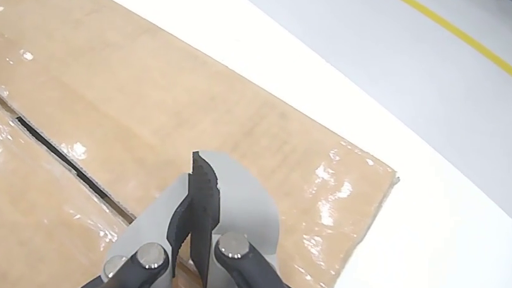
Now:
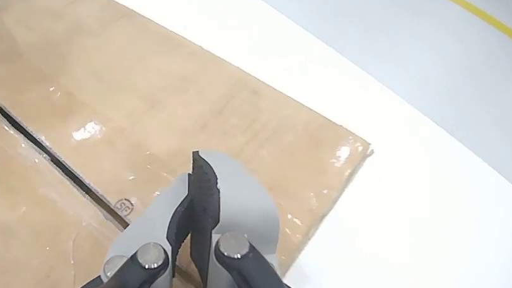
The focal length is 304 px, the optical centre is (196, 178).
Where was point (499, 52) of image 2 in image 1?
[491, 81]
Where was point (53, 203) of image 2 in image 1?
[73, 224]
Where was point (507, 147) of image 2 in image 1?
[495, 175]
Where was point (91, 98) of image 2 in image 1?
[114, 114]
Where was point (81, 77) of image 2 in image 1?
[103, 91]
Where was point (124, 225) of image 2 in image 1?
hidden
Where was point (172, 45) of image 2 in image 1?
[196, 64]
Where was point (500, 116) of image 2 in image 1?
[489, 144]
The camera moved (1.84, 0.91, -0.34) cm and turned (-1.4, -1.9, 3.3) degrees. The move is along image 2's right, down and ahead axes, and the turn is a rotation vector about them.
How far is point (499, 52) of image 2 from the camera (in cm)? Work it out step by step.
Match in image 1: (491, 81)
Lens distortion: too large to triangulate
Depth ≈ 137.0 cm
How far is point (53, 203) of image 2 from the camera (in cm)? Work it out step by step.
Match in image 1: (73, 224)
Lens distortion: small
With the camera's turn undone = (73, 224) rotated by (1.4, 1.9, -3.3) degrees = (88, 222)
Parallax in x = 88 − 53 = 35 px
Pixels from centre = 88 − 196 = -108 px
Depth = (focal length × move right − pixels from centre × move ahead) / parallax = (304 × 1.84 − (-108) × (-0.34)) / 35 = (559.36 − 36.72) / 35 = 522.64 / 35 = 14.9 cm
